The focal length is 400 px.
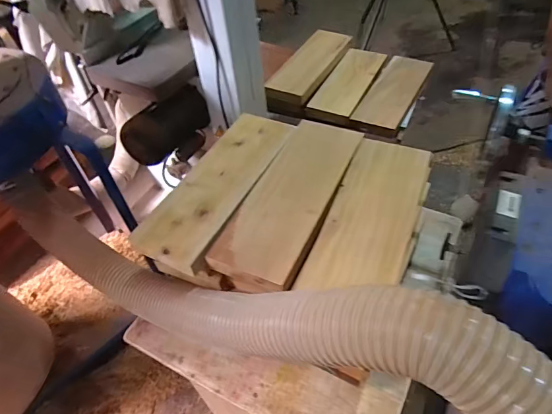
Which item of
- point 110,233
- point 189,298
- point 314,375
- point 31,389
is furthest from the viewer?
point 110,233

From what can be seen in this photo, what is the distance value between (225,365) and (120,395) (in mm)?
748

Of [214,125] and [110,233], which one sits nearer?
[214,125]

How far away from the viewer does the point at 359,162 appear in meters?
1.018

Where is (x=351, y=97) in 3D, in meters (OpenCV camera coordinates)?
(0.322, -0.463, 1.705)

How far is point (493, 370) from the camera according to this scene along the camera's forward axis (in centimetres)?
41.3

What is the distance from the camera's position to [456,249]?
936 mm

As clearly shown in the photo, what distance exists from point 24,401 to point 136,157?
3.001ft

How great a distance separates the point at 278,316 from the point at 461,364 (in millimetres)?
335

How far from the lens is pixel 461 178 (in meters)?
1.929

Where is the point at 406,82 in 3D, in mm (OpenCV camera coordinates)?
(561, -537, 1720)

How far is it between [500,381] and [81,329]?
157.2cm

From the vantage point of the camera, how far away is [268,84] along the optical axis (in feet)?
5.470

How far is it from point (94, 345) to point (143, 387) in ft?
0.791

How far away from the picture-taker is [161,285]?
1.000 meters

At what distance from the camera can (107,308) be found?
1.619 meters

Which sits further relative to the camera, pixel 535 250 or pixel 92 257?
pixel 92 257

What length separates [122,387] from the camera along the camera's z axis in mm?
1509

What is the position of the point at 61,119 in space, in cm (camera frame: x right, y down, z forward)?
(-54.6, -22.3, 104.2)

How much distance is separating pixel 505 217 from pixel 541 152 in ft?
0.666

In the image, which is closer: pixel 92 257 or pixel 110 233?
pixel 92 257

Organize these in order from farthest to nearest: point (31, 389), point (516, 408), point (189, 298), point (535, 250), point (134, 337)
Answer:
point (31, 389), point (134, 337), point (189, 298), point (535, 250), point (516, 408)

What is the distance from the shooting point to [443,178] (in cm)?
196.3
